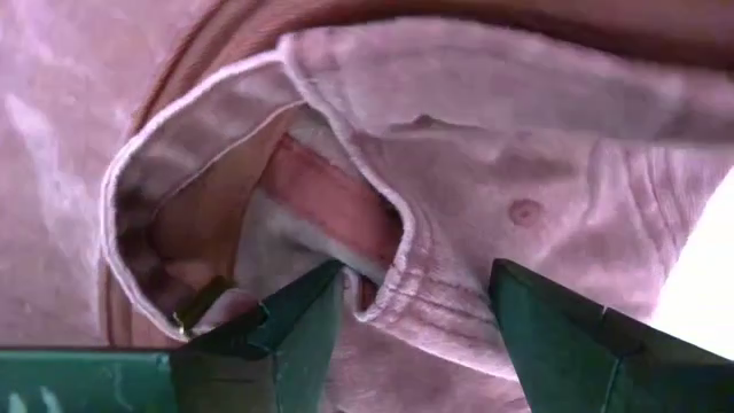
- Give the 3D distance separating the surface at (71, 137) and the surface at (446, 126). (in mm) Number only.
= 87
- How far away does the surface at (279, 78) sit from the point where this was shot? (in mm) Number only.
= 81
- Give the depth of the surface at (71, 137) relative to the camera. (in mm) Number only.
= 82
- How far off is the surface at (34, 257) from whoever took this picture? (in mm) Number only.
= 90
- What's the distance from my viewpoint to the surface at (323, 272)? (in mm) Number only.
= 93
- More than 70 millimetres between the camera and the surface at (202, 294)?
= yes
- So how far away from us is the surface at (446, 126) in this picture? (in mm) Number only.
= 96
- please estimate depth for the surface at (260, 103)
(in mm) Number only.
= 84
